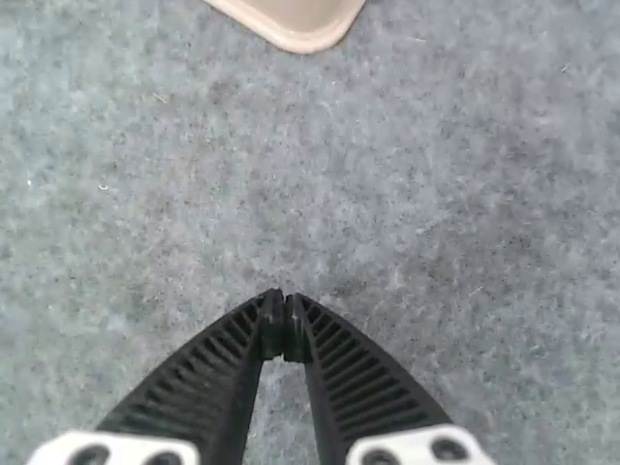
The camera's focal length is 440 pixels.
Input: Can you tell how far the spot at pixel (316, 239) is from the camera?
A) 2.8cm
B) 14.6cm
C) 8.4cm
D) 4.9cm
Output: B
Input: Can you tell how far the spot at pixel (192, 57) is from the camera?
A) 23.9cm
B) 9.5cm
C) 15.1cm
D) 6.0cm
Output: C
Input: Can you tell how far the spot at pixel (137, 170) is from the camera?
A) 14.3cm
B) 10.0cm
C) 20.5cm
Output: A
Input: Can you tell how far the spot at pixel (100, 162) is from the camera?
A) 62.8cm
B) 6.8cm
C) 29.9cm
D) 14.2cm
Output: D
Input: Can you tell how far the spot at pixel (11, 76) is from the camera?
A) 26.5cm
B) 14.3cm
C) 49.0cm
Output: B
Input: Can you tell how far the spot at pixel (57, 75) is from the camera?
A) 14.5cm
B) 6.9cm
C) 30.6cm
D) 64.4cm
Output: A
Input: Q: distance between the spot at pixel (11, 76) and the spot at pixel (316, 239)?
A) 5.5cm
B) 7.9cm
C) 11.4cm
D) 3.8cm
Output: C
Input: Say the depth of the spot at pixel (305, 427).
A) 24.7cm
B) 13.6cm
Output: B
